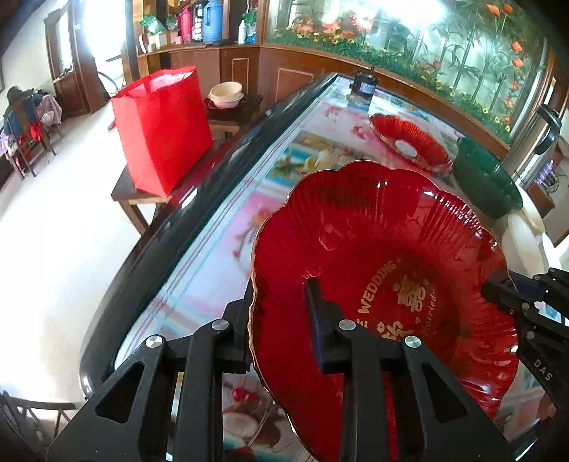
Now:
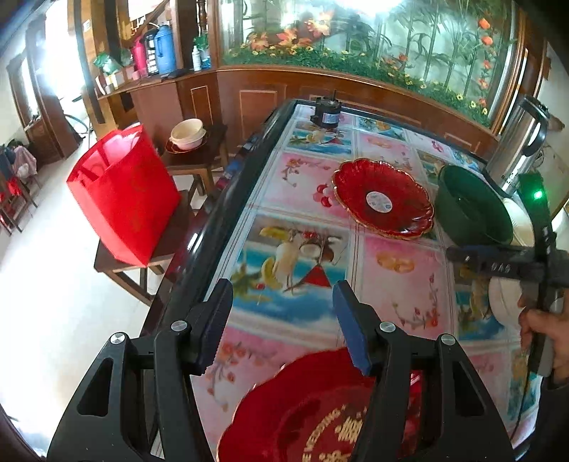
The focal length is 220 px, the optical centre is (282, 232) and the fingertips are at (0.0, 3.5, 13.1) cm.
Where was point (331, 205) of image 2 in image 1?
[366, 139]
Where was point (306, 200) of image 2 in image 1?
[344, 131]
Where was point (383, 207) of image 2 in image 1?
[409, 152]
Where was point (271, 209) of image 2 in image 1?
[314, 130]
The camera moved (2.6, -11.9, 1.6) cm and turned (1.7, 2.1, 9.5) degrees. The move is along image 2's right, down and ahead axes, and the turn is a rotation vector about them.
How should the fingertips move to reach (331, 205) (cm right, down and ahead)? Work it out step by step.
Match in image 1: (366, 139)
Lens distortion: too large to triangulate
Depth ~ 30.0 cm
Right of the camera ~ 6.9 cm
Down from the camera ~ -3.8 cm
From the fingertips = (right, down, depth) - fingertips = (6.9, -3.8, 30.0) - (0.0, 3.5, 13.1) = (6.9, -7.3, 16.9) cm
Would closing now pinch that exact spot? no
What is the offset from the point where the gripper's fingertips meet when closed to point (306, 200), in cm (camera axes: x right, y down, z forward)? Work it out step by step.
Match in image 1: (344, 131)
Lens distortion: too large to triangulate
Depth ~ 30.4 cm
Right of the camera = (x - centre x) * depth / focal length = (306 - 282) * 30.4 / 220 = 3.3 cm
Down from the camera = (y - centre y) * depth / focal length = (200 - 232) * 30.4 / 220 = -4.4 cm
From the fingertips = (right, down, depth) - fingertips = (3.3, -4.4, 30.4) - (0.0, 3.5, 13.1) = (3.3, -7.9, 17.3) cm
Would closing now pinch that exact spot? no
